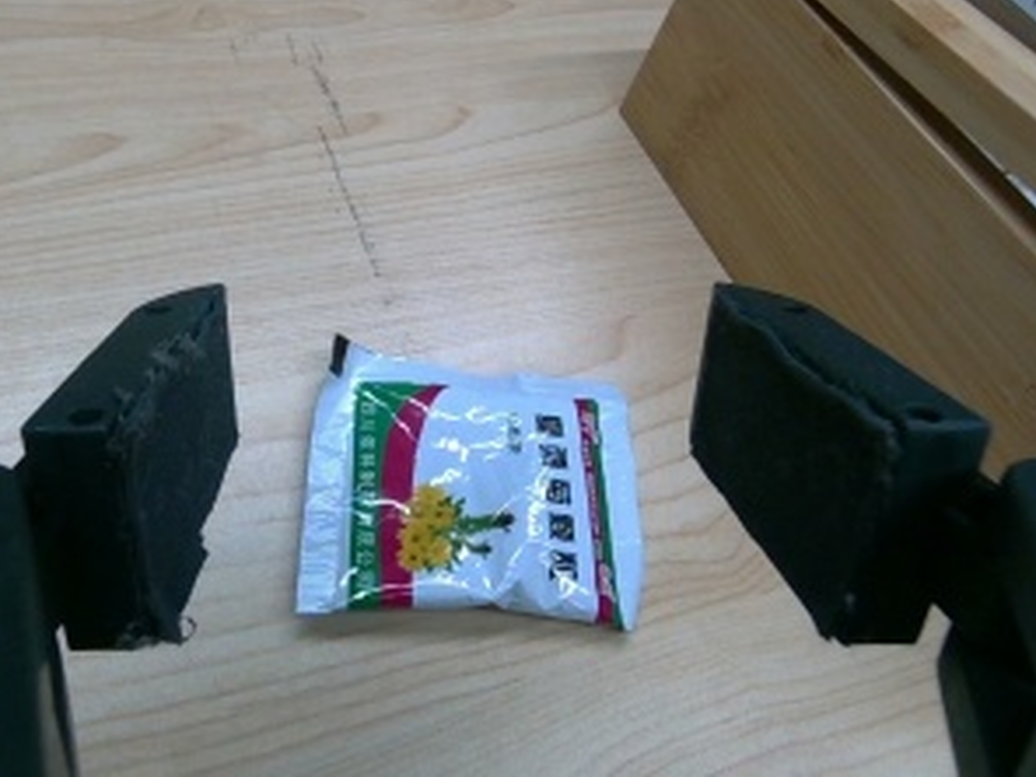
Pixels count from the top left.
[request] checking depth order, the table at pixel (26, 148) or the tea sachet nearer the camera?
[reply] The tea sachet.
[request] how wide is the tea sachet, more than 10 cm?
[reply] No.
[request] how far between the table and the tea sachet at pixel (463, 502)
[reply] 16.4 cm.
